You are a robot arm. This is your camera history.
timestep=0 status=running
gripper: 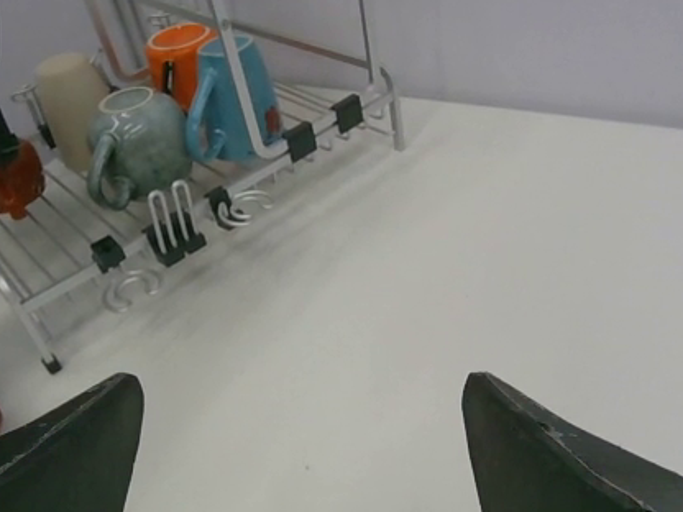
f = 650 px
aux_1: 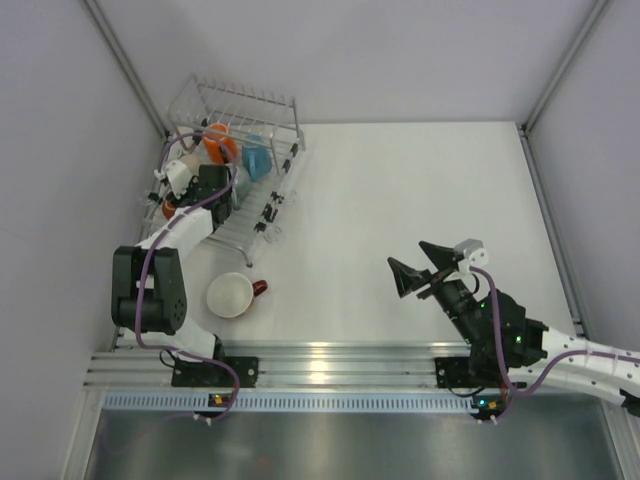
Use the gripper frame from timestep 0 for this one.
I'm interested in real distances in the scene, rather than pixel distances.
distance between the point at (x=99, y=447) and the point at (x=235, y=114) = 535 mm
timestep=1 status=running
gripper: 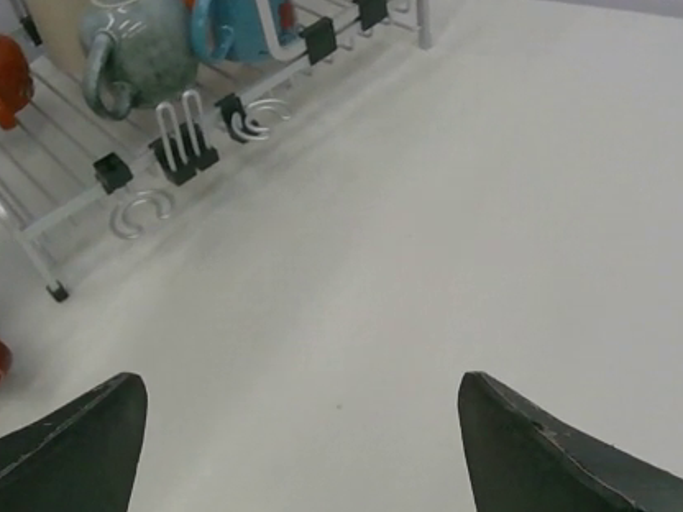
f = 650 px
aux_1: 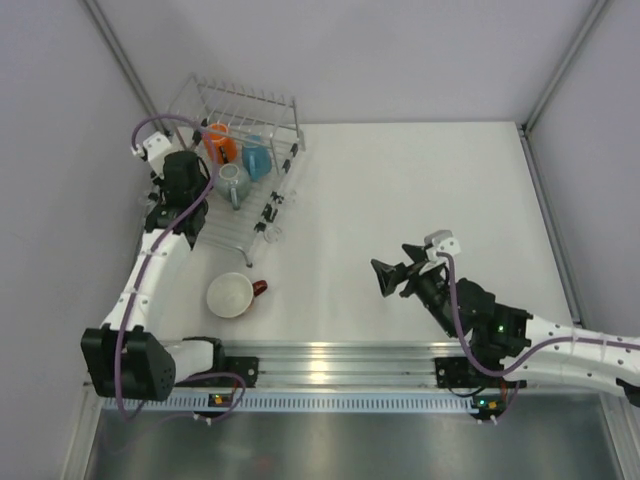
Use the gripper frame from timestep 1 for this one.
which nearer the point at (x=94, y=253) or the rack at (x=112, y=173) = the rack at (x=112, y=173)
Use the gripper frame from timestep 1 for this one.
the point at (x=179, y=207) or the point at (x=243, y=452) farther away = the point at (x=179, y=207)
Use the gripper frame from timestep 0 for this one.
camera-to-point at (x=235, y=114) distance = 620 mm
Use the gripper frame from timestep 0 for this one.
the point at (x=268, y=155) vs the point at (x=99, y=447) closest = the point at (x=99, y=447)
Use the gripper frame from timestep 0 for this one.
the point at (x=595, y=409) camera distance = 421 mm
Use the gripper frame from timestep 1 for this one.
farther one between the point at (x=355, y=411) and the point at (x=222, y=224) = the point at (x=222, y=224)
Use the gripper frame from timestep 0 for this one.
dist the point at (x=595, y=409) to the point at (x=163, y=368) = 322 mm
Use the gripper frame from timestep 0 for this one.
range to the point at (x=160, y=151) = 588 mm
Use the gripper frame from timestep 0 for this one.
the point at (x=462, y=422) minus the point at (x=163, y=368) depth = -79 mm
